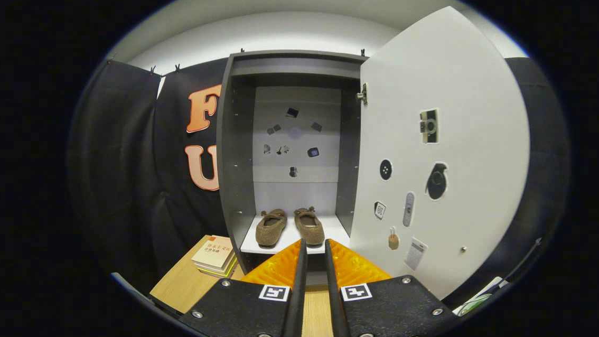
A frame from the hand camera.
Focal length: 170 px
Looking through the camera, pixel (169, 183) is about 90.3 cm away.
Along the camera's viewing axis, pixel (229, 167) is 42.3 cm out.
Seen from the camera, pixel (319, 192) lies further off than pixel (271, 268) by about 60.4 cm.
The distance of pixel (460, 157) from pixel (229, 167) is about 46.2 cm.
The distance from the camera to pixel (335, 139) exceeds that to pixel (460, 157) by 55.2 cm.
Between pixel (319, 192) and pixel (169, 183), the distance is 96.2 cm.
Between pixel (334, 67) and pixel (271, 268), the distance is 48.4 cm.
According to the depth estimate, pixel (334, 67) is 37.6 cm from the camera.
